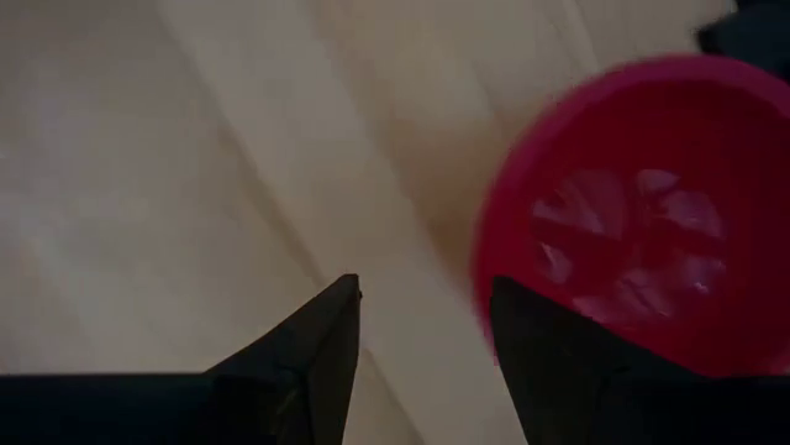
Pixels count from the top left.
To grab the pink bowl at pixel (653, 211), do I steer left or right? right
Ignoring left-right and up-down, how far ahead of the fingers along the tool axis is the pink bowl at pixel (653, 211)? Answer in cm. 1.8
